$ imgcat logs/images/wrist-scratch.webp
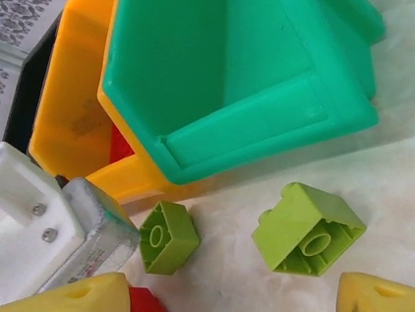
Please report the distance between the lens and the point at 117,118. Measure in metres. 0.213 m.
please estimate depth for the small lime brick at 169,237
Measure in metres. 0.233 m.
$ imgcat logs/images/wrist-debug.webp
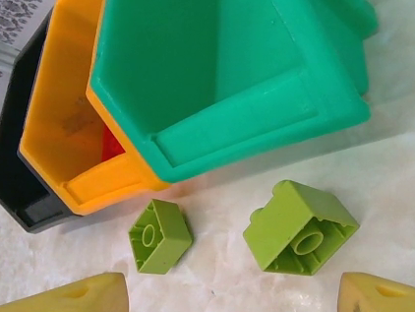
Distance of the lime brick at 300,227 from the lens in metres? 0.138 m.
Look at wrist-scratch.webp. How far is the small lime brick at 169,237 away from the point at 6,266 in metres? 0.089 m.
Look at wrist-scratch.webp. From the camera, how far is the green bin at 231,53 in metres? 0.255 m.
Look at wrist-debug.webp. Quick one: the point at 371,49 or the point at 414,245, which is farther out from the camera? The point at 371,49.
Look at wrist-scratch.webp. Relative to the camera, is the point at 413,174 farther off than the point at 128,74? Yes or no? No.
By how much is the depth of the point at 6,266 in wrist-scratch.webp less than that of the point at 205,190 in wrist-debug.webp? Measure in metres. 0.068 m.
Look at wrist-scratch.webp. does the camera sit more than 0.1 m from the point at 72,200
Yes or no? Yes.
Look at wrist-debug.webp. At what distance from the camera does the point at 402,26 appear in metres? 0.160 m.
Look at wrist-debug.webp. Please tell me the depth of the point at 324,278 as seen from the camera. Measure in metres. 0.161 m.
